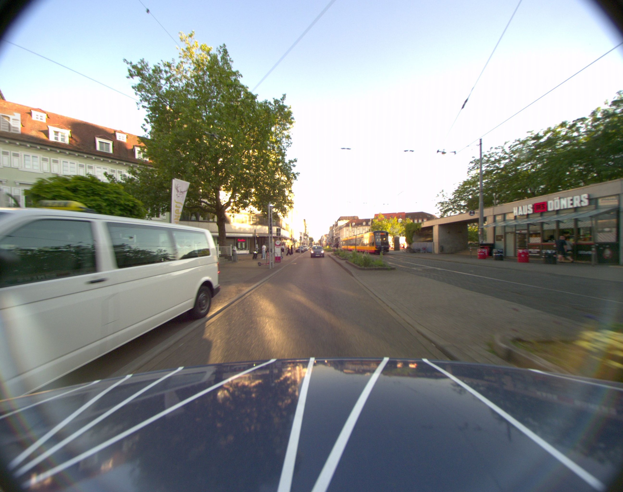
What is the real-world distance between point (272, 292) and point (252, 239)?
113ft

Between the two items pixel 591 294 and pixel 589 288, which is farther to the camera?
pixel 589 288

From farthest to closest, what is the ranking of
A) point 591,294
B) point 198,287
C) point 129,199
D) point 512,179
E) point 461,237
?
1. point 461,237
2. point 512,179
3. point 129,199
4. point 591,294
5. point 198,287

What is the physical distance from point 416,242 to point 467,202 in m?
8.92

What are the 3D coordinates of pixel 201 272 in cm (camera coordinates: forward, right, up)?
(459, -234, -50)

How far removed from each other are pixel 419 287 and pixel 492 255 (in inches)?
705

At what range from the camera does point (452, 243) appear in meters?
29.4

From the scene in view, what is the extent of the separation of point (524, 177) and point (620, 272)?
22339mm

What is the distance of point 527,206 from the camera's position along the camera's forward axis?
17.0m

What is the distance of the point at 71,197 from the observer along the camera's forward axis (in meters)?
7.36

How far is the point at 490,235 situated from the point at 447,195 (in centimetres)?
1740

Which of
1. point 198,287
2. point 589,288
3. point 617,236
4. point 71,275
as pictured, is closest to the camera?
point 71,275

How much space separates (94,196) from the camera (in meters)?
7.67

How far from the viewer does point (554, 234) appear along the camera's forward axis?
17.2 meters

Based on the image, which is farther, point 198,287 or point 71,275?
point 198,287

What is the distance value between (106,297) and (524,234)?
24.3m

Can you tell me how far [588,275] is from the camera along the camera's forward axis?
374 inches

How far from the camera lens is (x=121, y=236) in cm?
293

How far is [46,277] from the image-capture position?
232cm

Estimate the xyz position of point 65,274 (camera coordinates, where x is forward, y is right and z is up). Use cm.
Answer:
(230, -260, -28)

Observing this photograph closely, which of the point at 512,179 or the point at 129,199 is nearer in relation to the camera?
the point at 129,199

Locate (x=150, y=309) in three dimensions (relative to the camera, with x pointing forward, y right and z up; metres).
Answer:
(3.15, -2.34, -0.88)

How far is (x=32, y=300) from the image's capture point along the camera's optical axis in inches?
75.1
